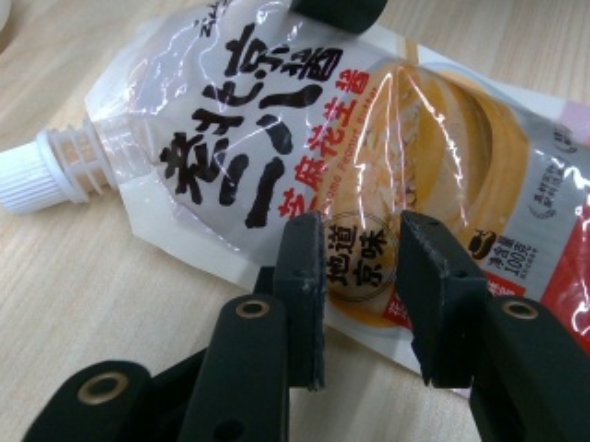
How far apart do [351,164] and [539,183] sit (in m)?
0.048

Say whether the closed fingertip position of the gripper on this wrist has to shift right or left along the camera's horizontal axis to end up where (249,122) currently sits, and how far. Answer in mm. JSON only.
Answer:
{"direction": "left", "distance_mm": 30}

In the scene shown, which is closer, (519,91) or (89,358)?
(89,358)

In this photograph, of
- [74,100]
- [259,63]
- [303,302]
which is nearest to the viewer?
[303,302]

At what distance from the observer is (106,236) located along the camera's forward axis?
12.0 centimetres

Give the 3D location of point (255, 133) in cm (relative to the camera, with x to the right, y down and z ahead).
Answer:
(-1.0, -2.2, 10.3)

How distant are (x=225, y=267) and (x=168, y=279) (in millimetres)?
21

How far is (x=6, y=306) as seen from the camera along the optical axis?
114mm

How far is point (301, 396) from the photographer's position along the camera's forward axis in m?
0.105

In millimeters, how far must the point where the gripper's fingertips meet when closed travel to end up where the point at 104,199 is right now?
77

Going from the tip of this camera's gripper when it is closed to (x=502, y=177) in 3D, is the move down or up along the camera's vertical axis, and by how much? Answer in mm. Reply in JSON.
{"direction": "up", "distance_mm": 18}

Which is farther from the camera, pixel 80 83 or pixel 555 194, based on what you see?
pixel 80 83

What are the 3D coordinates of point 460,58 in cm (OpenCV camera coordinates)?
(6.0, -5.9, 14.0)

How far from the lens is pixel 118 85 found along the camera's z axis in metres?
0.117

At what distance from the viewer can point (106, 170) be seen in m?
0.112

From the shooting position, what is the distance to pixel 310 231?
8.5 centimetres

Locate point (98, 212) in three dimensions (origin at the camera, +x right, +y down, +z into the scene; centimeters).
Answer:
(-5.7, -0.2, 12.2)

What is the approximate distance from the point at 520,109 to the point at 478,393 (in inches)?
2.77

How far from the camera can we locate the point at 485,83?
0.115 m

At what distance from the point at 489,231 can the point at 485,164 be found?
0.018 m

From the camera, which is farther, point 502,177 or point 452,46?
point 452,46

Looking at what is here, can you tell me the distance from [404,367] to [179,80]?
0.100 meters

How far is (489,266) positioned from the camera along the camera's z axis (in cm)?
9.7

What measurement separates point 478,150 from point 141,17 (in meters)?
0.125

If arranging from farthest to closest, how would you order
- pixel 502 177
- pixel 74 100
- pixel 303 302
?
1. pixel 74 100
2. pixel 502 177
3. pixel 303 302

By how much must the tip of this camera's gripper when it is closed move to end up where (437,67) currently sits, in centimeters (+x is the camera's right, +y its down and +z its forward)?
(2.5, -5.4, 0.6)

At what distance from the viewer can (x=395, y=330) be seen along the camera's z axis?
9.9cm
